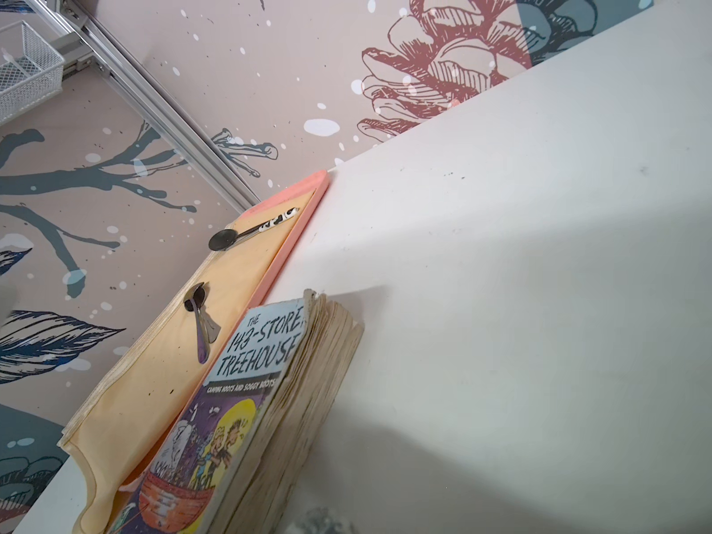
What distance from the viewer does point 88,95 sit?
508 mm

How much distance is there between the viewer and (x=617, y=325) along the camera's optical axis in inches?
4.43

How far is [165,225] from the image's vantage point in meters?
0.594

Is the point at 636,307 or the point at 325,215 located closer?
the point at 636,307

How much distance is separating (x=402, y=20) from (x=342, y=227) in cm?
22.5

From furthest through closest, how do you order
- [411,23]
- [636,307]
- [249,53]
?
[249,53] → [411,23] → [636,307]

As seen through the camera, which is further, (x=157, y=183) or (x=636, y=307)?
(x=157, y=183)

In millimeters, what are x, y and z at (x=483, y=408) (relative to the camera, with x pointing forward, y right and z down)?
(120, 50, 53)

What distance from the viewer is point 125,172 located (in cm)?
54.5

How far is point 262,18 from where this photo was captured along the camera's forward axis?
0.398m

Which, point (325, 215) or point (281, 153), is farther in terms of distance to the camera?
point (281, 153)

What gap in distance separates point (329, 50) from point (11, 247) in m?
0.544

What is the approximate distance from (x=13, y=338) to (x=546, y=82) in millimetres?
753

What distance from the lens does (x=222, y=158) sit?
62.7 cm

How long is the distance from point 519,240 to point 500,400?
0.282 ft

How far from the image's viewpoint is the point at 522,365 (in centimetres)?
12.1

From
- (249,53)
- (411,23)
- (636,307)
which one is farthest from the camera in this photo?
(249,53)

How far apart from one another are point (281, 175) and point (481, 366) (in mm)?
546

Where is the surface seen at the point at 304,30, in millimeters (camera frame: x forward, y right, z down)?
(388, -67, -281)

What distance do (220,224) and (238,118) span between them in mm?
240

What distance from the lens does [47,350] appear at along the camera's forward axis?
0.451 meters

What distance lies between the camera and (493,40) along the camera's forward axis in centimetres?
32.1

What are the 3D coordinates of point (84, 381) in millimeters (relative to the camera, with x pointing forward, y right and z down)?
(482, -467, 183)
